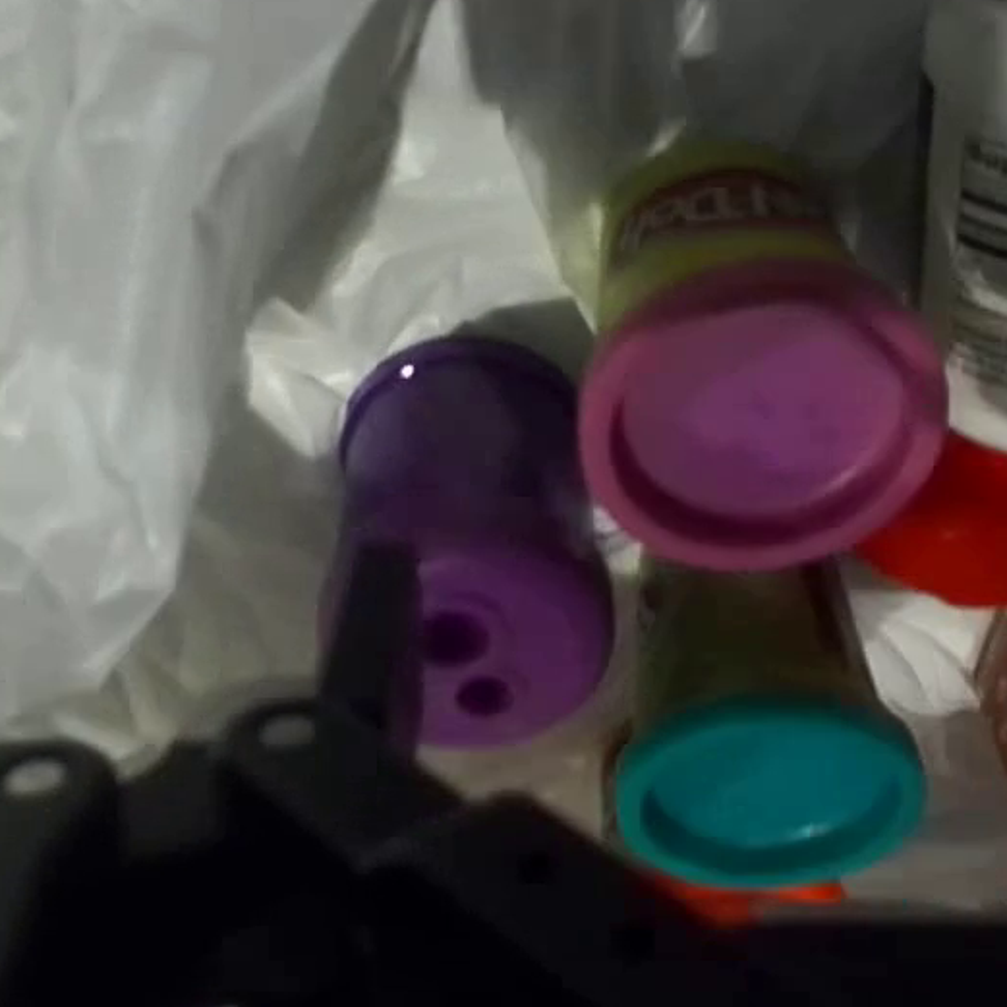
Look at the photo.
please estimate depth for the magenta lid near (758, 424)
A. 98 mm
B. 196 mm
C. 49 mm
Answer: B. 196 mm
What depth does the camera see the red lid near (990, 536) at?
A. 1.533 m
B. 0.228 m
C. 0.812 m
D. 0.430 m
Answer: B. 0.228 m
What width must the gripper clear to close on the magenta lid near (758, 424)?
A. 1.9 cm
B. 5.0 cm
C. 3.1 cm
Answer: B. 5.0 cm
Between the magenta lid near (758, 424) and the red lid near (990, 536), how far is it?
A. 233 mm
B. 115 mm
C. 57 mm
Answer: C. 57 mm
